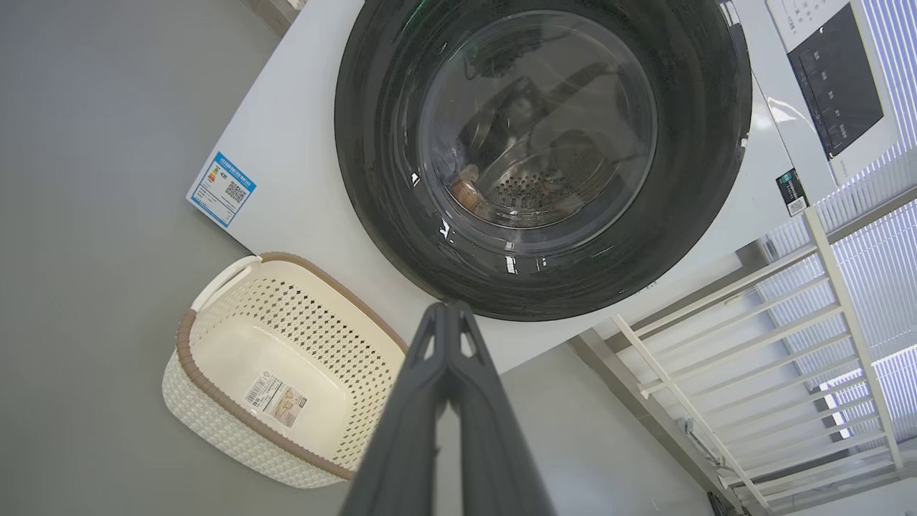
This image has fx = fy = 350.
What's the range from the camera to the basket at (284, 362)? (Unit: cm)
Depth: 49.6 centimeters.
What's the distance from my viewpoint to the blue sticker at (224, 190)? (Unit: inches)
It's 19.0 inches away.
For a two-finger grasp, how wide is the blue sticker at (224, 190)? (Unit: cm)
6.4 centimeters, roughly.
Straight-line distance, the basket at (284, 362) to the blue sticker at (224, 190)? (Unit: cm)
Best guess: 26.0 centimeters.
